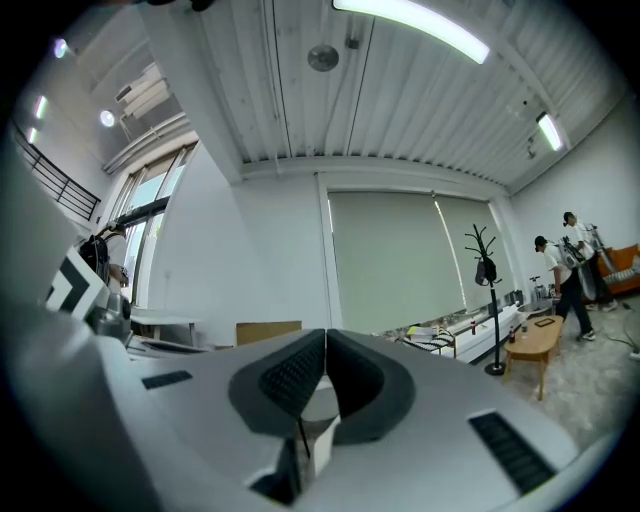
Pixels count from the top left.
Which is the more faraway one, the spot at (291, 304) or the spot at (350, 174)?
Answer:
The spot at (350, 174)
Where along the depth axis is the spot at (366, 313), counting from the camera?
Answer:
1.5 m
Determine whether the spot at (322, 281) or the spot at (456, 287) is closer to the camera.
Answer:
The spot at (322, 281)
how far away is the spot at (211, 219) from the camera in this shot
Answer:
1.5 m
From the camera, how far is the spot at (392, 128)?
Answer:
1.4 m
